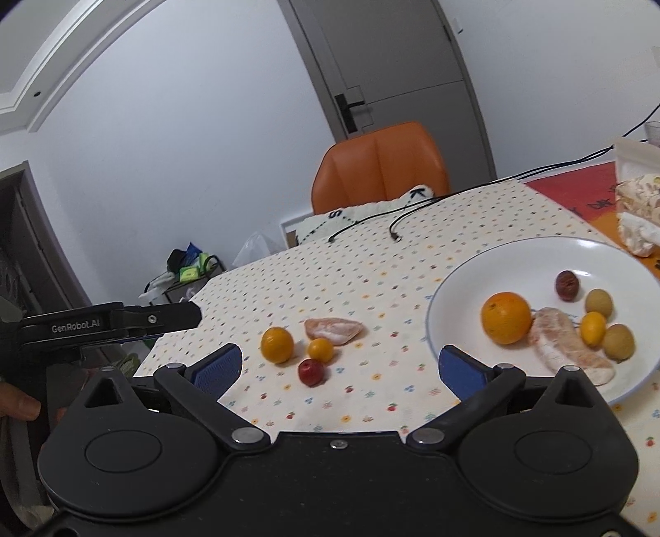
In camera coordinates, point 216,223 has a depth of 74 inches.
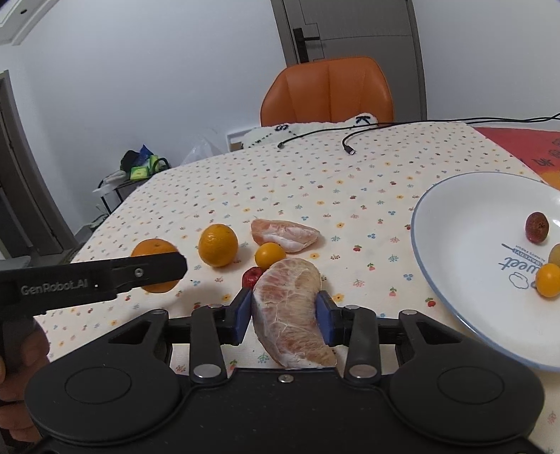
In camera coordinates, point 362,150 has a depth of 16 inches.
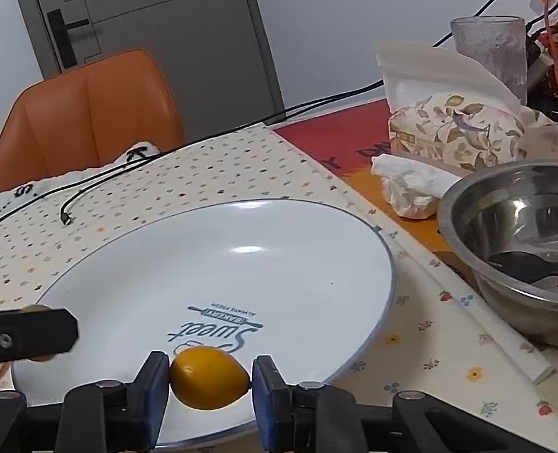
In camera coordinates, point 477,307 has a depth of 9 inches.
